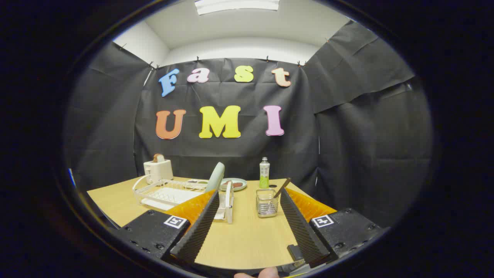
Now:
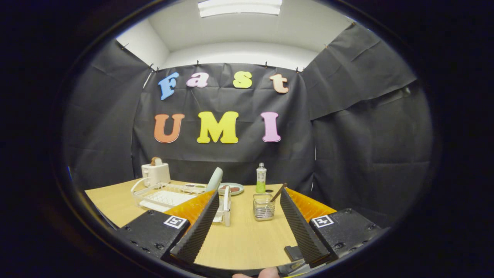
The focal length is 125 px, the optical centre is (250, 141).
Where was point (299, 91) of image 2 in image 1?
[301, 84]
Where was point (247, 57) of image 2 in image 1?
[248, 52]
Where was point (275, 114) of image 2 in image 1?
[278, 107]
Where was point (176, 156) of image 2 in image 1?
[179, 152]
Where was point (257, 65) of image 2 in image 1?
[259, 59]
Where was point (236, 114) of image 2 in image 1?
[238, 108]
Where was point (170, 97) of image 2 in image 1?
[170, 93]
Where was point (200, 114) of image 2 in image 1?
[201, 109]
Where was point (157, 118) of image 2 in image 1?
[158, 115]
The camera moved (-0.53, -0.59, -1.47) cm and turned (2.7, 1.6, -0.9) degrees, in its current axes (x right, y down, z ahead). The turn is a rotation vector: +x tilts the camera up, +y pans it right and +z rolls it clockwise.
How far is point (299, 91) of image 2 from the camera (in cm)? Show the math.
In image 1: (301, 84)
Lens distortion: too large to triangulate
Estimated depth ≈ 117.4 cm
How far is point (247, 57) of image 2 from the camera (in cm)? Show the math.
In image 1: (248, 52)
Lens distortion: too large to triangulate
Estimated depth ≈ 121.0 cm
